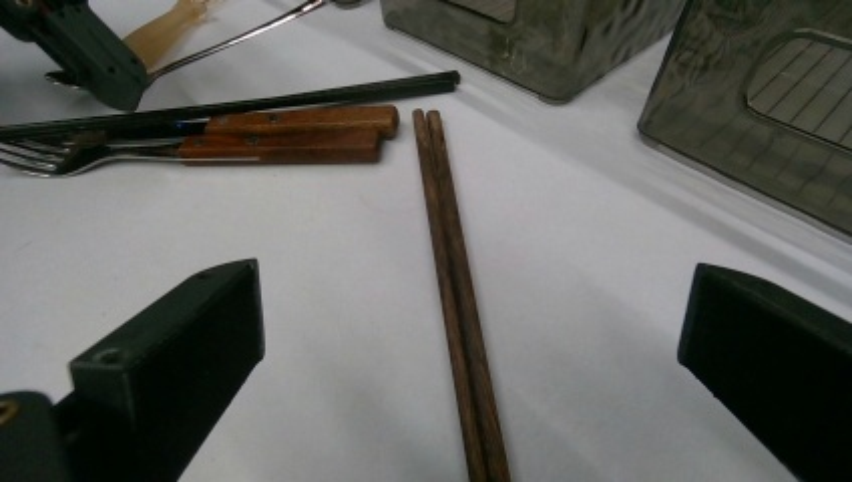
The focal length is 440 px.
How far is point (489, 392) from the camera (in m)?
0.133
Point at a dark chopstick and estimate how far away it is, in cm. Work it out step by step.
Pixel: (469, 360)
Opposite edges: (442, 299), (474, 294)
Span in the image = sqrt((474 - 442)^2 + (299 - 294)^2) = 32 px
Real span: about 1.1 cm
Distance from the camera = focal length * real span / span in the image = 440 * 1.1 / 32 = 15.1 cm
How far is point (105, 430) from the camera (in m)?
0.054
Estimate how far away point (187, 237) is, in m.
0.185
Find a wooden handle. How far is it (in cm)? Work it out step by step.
Pixel: (350, 145)
Opposite edges: (179, 153), (378, 145)
Span in the image = sqrt((378 - 179)^2 + (153 - 145)^2) = 199 px
Real span: about 9.8 cm
Distance from the camera = focal length * real span / span in the image = 440 * 9.8 / 199 = 21.7 cm
